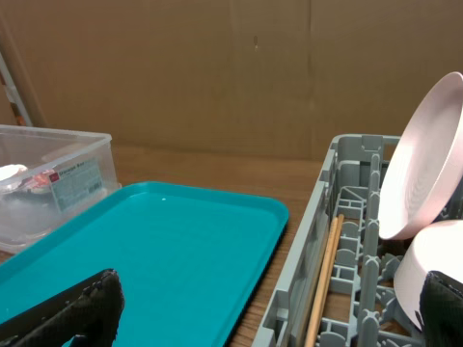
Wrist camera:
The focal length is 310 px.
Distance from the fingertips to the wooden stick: 320 mm.
